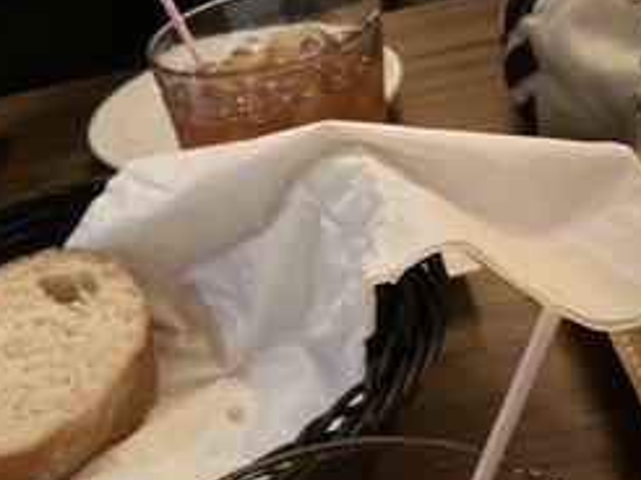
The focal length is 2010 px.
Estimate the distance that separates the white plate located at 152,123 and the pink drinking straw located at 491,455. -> ~41.0 cm
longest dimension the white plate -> ~13.1 cm
